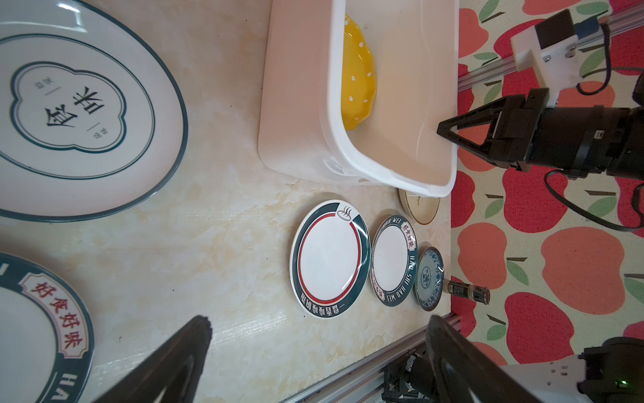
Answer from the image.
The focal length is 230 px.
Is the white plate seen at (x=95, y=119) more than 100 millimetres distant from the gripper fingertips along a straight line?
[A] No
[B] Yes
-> B
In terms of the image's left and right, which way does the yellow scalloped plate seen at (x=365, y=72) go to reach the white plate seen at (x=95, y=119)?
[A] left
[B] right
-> A
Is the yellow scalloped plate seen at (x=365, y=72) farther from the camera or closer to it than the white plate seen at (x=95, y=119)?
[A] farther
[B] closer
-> A
